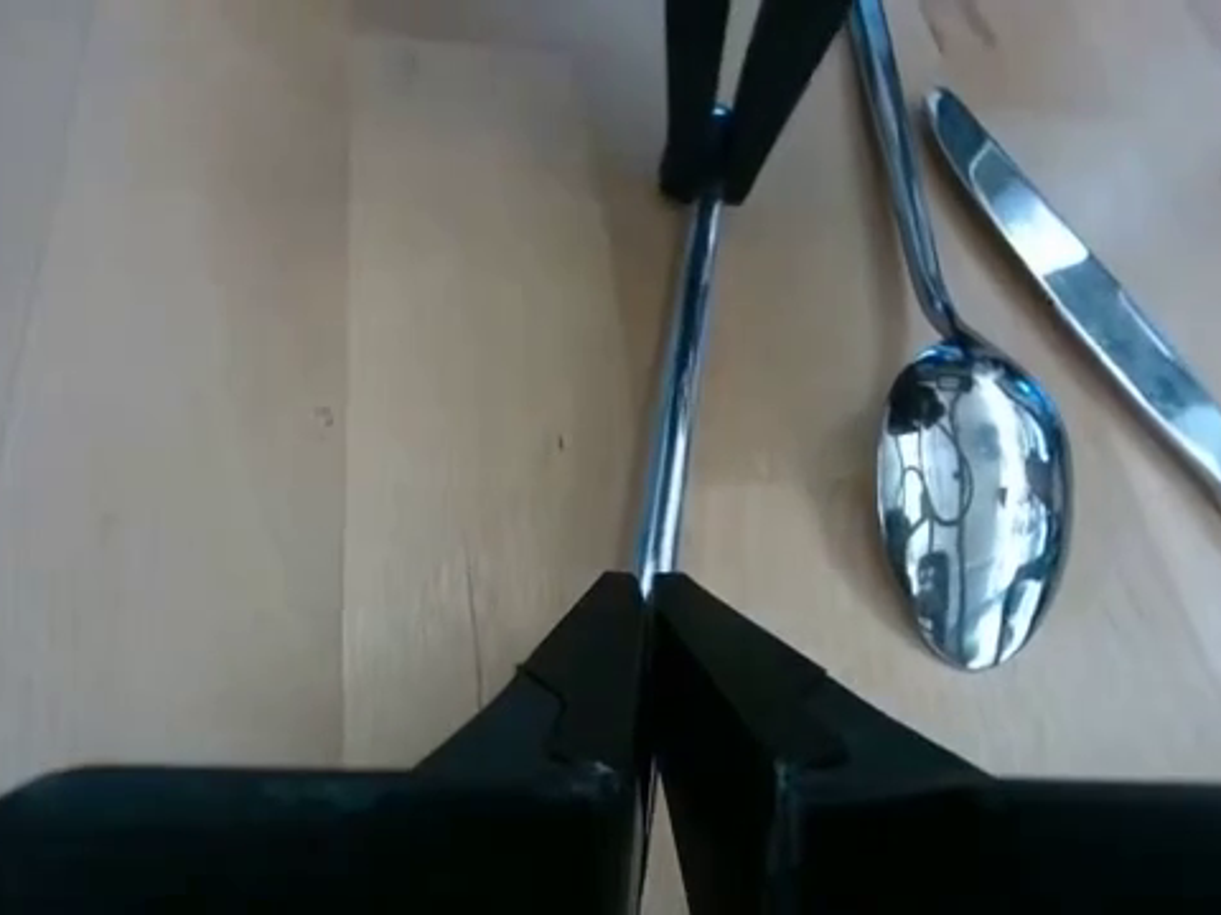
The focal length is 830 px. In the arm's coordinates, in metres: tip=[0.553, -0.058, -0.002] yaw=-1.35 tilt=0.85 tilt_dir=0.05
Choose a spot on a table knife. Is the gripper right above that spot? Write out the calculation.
Table knife: at (1143, 357)
Where the gripper would land: (593, 633)
Error right in the picture: about 0.115 m
Error up in the picture: about 0.062 m
Picture right, in the arm's axes = (cos(yaw), sin(yaw)) = (cos(-1.35), sin(-1.35)) = (0.219, -0.976)
Picture up, in the arm's axes = (-sin(yaw), cos(yaw)) = (0.976, 0.219)
Move = error right * picture right + error up * picture up = 0.115 * (0.219, -0.976) + 0.062 * (0.976, 0.219) = (0.086, -0.099) m
Goal = tip + move = (0.553, -0.058) + (0.086, -0.099) = (0.639, -0.157) m
Length of the move = sqrt(0.086^2 + (-0.099)^2) = 0.131 m
Lined up (within 0.02 m)? 0.131 >= 0.02, so no
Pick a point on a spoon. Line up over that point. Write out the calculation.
Spoon: at (967, 509)
Where the gripper would land: (593, 633)
Error right in the picture: about 0.059 m
Error up in the picture: about 0.021 m
Picture right, in the arm's axes = (cos(yaw), sin(yaw)) = (cos(-1.35), sin(-1.35)) = (0.219, -0.976)
Picture up, in the arm's axes = (-sin(yaw), cos(yaw)) = (0.976, 0.219)
Move = error right * picture right + error up * picture up = 0.059 * (0.219, -0.976) + 0.021 * (0.976, 0.219) = (0.033, -0.053) m
Goal = tip + move = (0.553, -0.058) + (0.033, -0.053) = (0.586, -0.111) m
Length of the move = sqrt(0.033^2 + (-0.053)^2) = 0.062 m
Lined up before moving (within 0.02 m)? 0.062 >= 0.02, so no
